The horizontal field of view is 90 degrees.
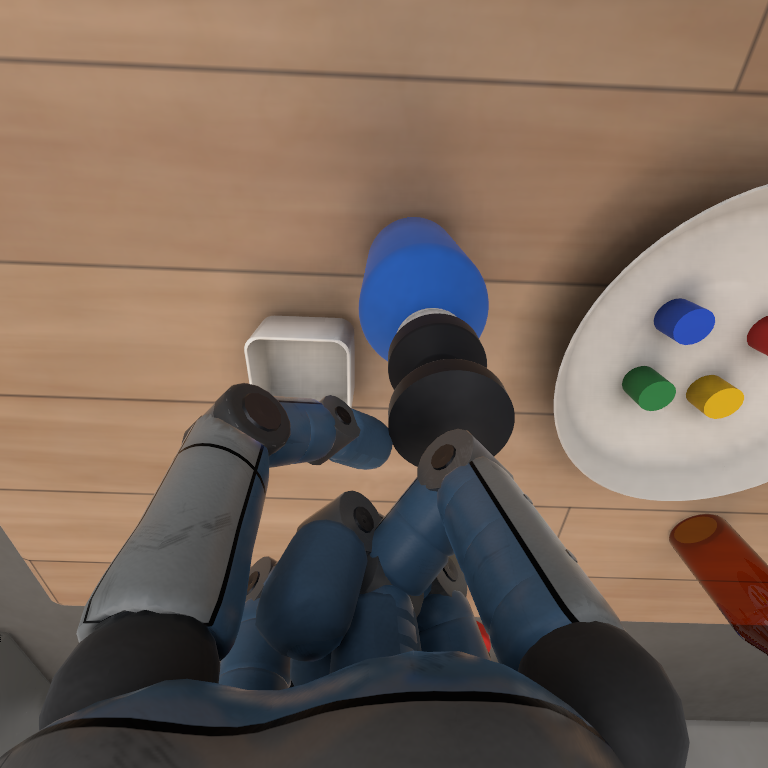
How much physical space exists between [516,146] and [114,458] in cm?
44.5

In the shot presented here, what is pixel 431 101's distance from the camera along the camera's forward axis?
9.32 inches

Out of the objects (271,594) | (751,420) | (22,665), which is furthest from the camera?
(22,665)

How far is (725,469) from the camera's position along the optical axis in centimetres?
34.5

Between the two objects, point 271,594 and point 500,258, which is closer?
point 271,594

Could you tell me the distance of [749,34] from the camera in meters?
0.220

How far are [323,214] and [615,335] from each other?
24.2 cm

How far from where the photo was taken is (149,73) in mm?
231

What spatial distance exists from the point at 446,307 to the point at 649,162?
208 mm

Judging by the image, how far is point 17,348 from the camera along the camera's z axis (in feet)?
1.061

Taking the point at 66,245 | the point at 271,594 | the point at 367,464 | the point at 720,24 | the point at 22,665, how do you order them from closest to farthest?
the point at 271,594, the point at 367,464, the point at 720,24, the point at 66,245, the point at 22,665

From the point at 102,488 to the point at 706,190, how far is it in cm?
58.9

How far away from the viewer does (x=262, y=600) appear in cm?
6.1

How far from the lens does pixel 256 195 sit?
0.264 metres

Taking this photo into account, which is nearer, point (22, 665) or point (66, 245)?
point (66, 245)

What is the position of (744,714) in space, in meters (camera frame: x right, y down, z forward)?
(2.251, 2.064, 2.387)

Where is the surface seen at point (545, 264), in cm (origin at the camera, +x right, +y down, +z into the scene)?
(12.1, -8.9, 28.5)

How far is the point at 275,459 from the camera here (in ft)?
0.257

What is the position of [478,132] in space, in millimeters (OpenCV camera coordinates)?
(60, -161, 245)

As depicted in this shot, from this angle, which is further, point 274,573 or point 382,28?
point 382,28

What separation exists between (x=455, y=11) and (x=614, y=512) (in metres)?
0.456

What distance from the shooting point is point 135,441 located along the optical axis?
1.222 feet

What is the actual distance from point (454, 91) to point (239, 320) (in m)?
0.218
